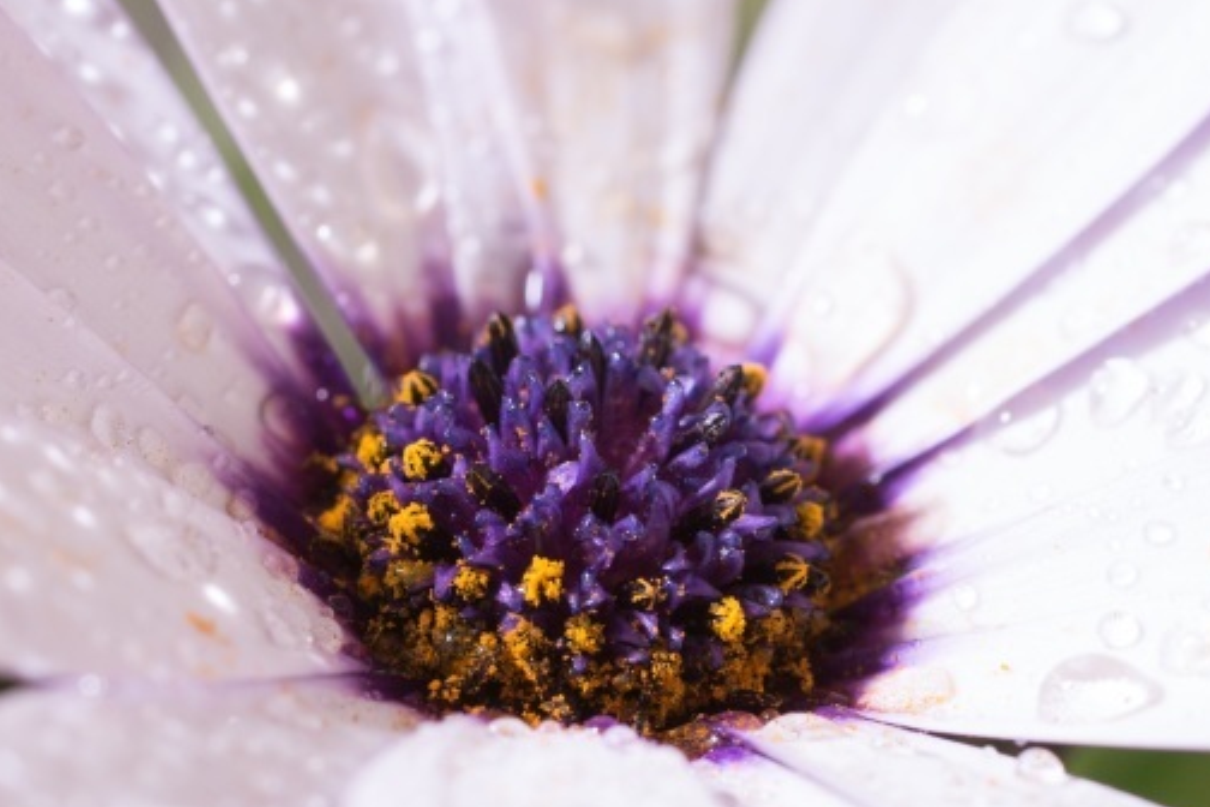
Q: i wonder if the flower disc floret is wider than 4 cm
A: no
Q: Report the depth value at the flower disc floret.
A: About 10.4 cm.
